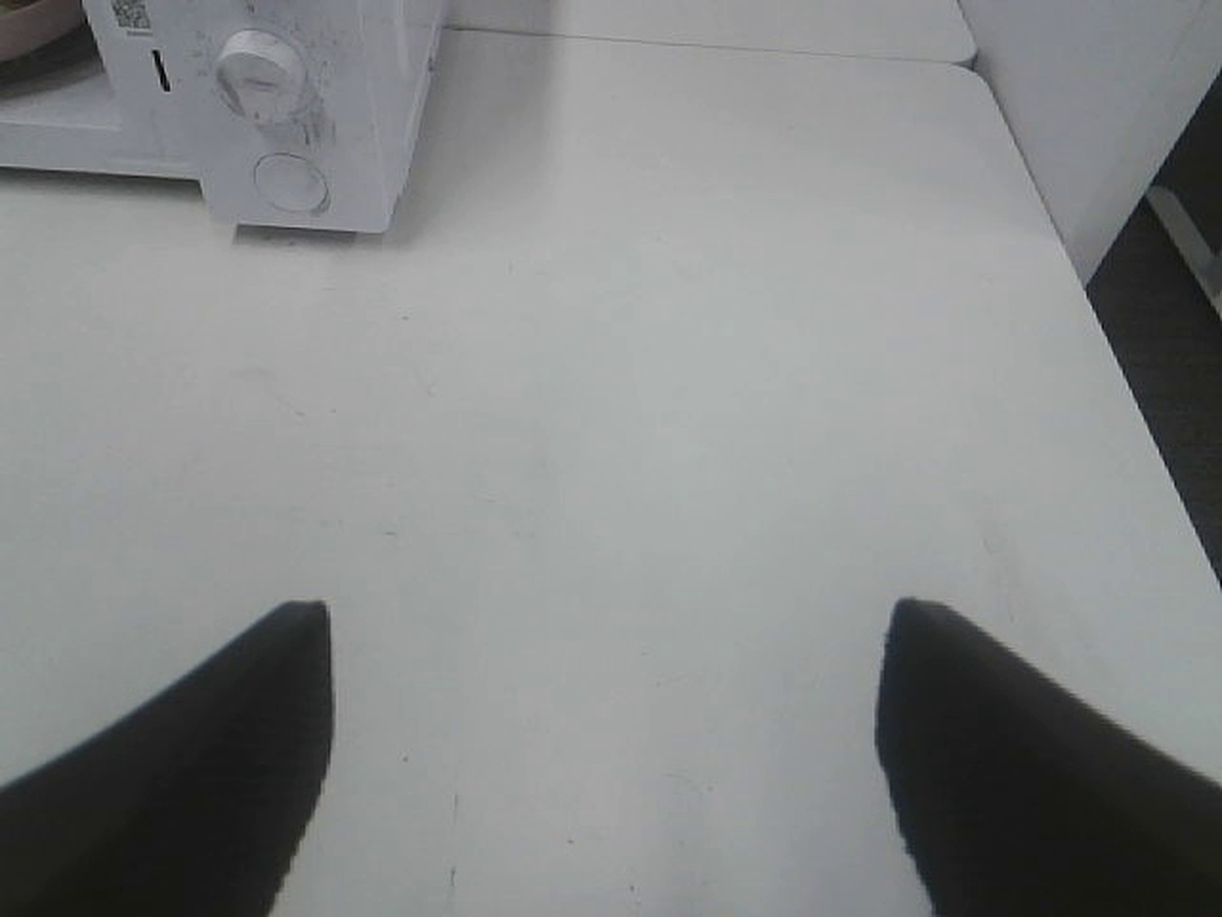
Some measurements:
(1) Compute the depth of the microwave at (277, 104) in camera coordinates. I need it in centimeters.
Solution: Somewhere near 43.1 cm.
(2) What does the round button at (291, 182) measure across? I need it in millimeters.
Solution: I'd put it at 34 mm.
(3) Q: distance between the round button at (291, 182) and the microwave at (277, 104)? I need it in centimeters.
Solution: Somewhere around 5.7 cm.
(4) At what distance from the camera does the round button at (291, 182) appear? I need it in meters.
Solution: Roughly 0.482 m.
